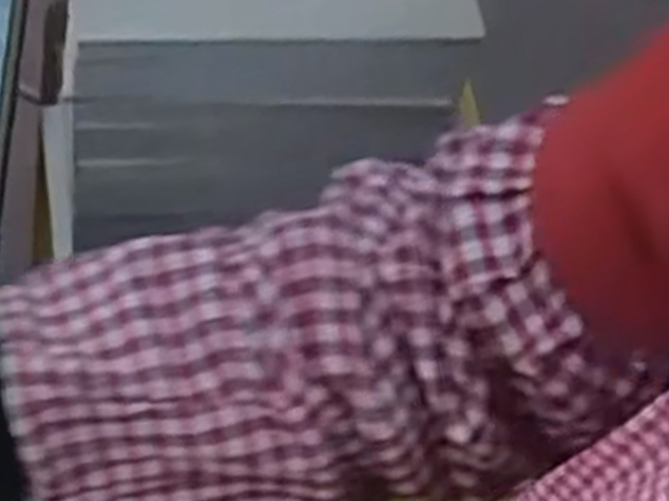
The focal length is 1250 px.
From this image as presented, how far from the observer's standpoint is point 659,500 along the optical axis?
0.24 meters

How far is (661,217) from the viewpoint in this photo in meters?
0.32

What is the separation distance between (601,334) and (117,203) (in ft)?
1.17

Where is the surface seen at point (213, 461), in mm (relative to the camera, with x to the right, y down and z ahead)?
(-37, 65, 379)

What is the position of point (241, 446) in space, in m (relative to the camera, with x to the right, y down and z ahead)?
(-0.028, 0.060, 0.379)

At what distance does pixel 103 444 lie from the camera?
373mm

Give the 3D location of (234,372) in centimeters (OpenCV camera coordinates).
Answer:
(-3.0, 3.7, 37.9)

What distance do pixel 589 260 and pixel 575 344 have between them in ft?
0.09

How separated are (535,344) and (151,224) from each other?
0.36 meters

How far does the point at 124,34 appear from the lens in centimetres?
57.2

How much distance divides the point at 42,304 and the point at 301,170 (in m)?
0.29

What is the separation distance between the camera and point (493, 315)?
0.35 m

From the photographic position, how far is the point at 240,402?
38.1 centimetres

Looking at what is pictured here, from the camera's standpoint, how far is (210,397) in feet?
1.25

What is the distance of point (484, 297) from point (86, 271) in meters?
0.13

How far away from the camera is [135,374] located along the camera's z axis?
1.217 ft

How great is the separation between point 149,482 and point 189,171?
0.932 ft

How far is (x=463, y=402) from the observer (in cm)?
36.9
